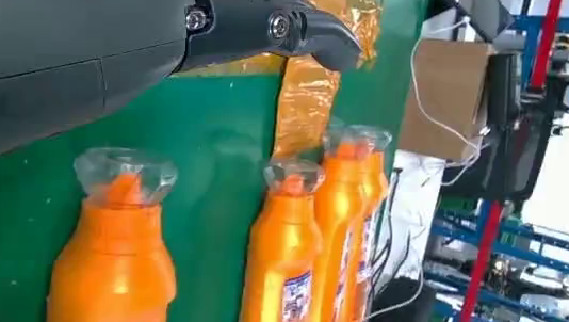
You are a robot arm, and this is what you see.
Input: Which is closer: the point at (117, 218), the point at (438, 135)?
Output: point at (117, 218)
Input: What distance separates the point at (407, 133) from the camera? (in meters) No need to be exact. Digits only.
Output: 0.79
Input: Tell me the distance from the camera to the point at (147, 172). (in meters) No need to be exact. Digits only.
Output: 0.26
